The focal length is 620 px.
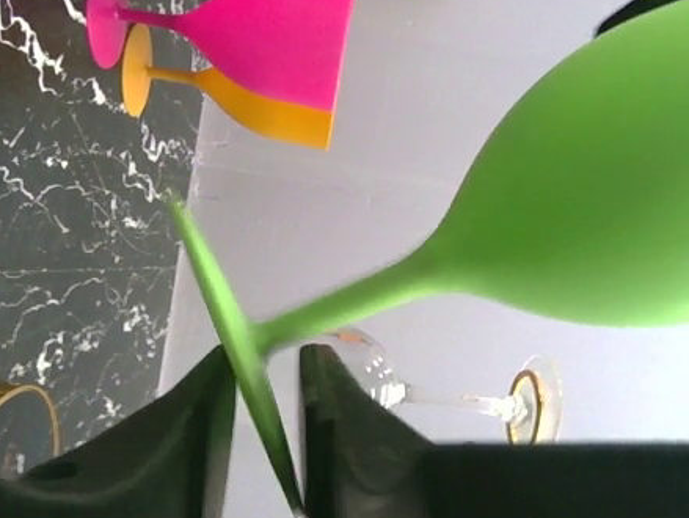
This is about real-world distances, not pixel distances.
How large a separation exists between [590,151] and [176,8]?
0.55m

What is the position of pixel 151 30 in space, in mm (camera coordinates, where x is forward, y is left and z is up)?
(526, 166, 196)

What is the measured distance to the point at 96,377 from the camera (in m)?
0.52

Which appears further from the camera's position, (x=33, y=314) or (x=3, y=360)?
(x=33, y=314)

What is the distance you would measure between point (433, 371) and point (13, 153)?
2.076 feet

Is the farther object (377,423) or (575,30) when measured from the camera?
(575,30)

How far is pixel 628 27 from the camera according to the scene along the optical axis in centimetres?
14.5

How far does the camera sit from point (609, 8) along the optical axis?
33.52 inches

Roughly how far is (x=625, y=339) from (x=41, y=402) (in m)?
0.75

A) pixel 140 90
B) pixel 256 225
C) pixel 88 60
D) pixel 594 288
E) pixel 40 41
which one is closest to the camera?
pixel 594 288

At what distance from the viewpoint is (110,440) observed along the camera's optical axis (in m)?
0.09

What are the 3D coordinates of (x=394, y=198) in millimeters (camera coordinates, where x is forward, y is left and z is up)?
(832, -65, 80)

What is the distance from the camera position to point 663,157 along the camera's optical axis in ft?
0.42

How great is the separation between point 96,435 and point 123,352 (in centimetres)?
54.5

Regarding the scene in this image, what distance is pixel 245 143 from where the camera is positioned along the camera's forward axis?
0.81 meters

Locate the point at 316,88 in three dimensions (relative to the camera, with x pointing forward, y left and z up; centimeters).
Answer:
(40.7, 1.9, 11.1)

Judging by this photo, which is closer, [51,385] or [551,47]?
[51,385]

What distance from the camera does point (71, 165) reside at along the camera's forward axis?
0.40 metres

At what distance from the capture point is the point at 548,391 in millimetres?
342

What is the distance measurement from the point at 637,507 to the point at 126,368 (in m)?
0.63

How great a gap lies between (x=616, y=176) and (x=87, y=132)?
37.5 cm

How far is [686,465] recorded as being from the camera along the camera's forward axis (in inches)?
1.40

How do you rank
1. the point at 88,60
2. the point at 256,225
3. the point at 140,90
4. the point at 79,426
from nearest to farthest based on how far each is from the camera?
the point at 79,426, the point at 88,60, the point at 140,90, the point at 256,225
